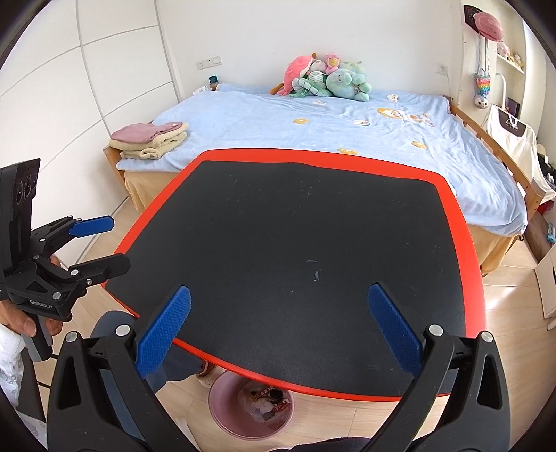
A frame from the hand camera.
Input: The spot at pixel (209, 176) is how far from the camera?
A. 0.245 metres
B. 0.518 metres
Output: B. 0.518 metres
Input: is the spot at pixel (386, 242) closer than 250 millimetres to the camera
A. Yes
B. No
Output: B. No
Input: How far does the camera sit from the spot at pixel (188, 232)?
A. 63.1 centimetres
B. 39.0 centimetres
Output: B. 39.0 centimetres
